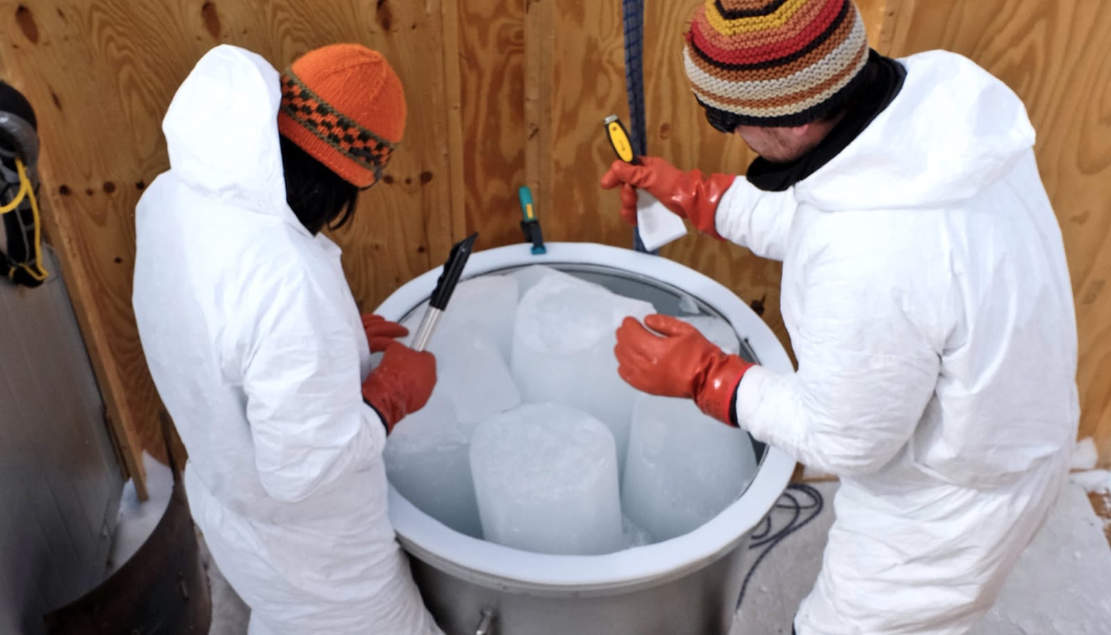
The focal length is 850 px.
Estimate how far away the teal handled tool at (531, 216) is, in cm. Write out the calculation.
Edges: (521, 186), (539, 254)
Actual size across the line of sight ≈ 13.1 cm
Size in pixels = √((539 − 521)² + (254 − 186)²) = 70 px
Depth = focal length × actual size / size in pixels = 850 × 13.1 / 70 = 159.1 cm
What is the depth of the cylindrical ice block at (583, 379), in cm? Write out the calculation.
Edges: (651, 304), (618, 465)
Actual size across the line of sight ≈ 27.8 cm
Size in pixels = √((651 − 618)² + (465 − 304)²) = 164 px
Depth = focal length × actual size / size in pixels = 850 × 27.8 / 164 = 144.1 cm
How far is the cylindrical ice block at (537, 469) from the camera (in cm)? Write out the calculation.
Edges: (471, 476), (618, 476)
Actual size across the line of sight ≈ 20.9 cm
Size in pixels = 618 − 471 = 147 px
Depth = focal length × actual size / size in pixels = 850 × 20.9 / 147 = 120.9 cm
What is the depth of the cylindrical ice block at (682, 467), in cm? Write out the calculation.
Edges: (660, 396), (660, 541)
Actual size across the line of sight ≈ 22.8 cm
Size in pixels = 541 − 396 = 145 px
Depth = focal length × actual size / size in pixels = 850 × 22.8 / 145 = 133.7 cm
